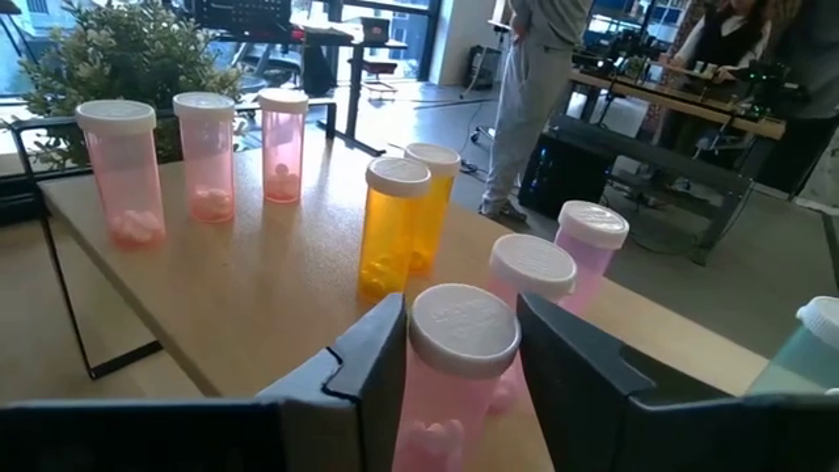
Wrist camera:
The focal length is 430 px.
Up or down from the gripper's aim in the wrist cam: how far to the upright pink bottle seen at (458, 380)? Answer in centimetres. down: 0.8 centimetres
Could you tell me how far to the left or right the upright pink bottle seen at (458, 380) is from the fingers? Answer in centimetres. left: 0.4 centimetres
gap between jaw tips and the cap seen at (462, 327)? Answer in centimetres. 1.2 centimetres
